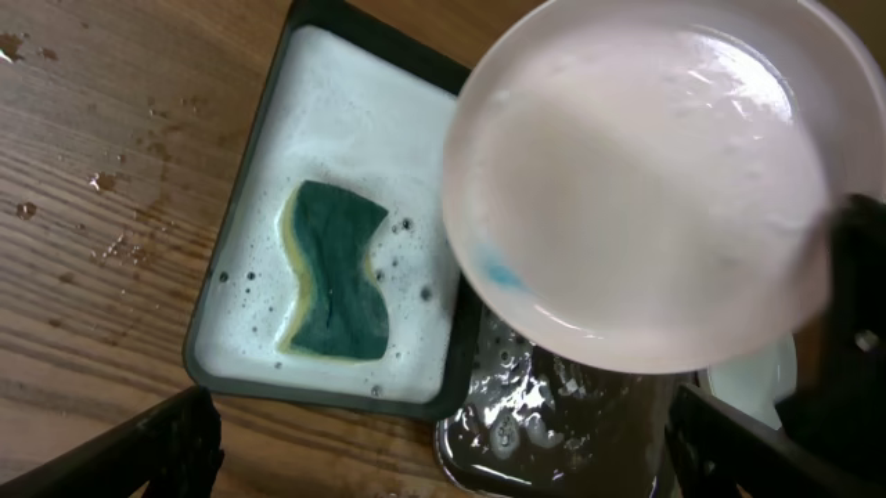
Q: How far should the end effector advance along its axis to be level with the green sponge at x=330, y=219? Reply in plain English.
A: Measured along the approach axis, the fingertips are short of the green sponge at x=330, y=219 by 0.205 meters.
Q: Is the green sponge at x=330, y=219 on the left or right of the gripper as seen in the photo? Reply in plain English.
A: For alignment with the green sponge at x=330, y=219, the direction of travel is left.
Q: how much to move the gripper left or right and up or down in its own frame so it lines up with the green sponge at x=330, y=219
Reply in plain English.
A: In the end effector's frame, pointing the fingers straight at the green sponge at x=330, y=219 calls for a shift of 0.075 meters left and 0.040 meters down.
